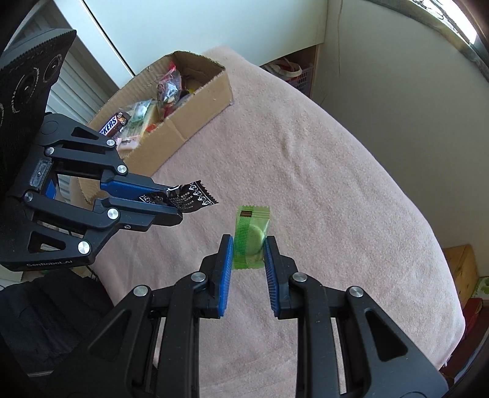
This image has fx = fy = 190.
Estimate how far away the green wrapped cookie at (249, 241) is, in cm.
13.3
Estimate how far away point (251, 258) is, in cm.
12.0
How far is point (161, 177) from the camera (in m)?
0.245
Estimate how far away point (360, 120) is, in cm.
60.2
